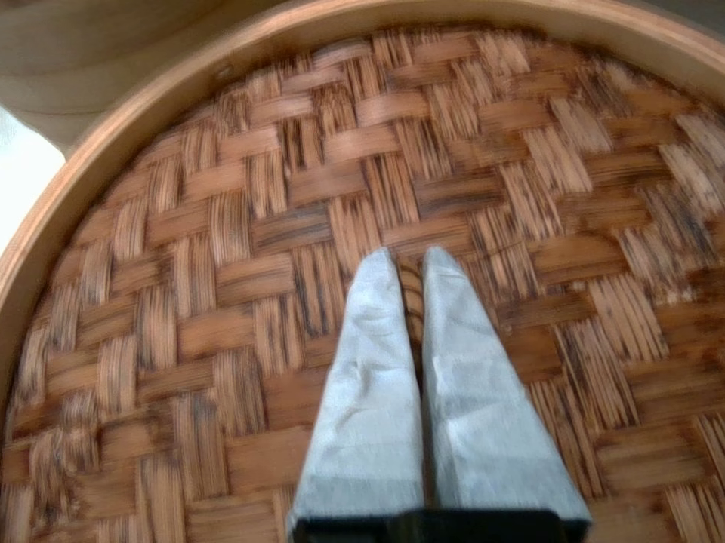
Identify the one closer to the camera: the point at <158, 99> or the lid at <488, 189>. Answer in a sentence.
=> Depth-wise, of the point at <158, 99> and the lid at <488, 189>, the nearer is the lid at <488, 189>.
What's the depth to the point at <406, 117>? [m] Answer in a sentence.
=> The point at <406, 117> has a depth from the camera of 0.17 m.
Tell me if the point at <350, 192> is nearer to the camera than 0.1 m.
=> Nope.
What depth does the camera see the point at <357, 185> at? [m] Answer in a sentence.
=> The point at <357, 185> has a depth from the camera of 0.16 m.
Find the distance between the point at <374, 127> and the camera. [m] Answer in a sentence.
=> The point at <374, 127> lies at roughly 0.17 m from the camera.
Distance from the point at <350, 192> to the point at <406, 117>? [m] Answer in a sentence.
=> In the real scene, the point at <406, 117> and the point at <350, 192> are separated by 0.04 m, point to point.
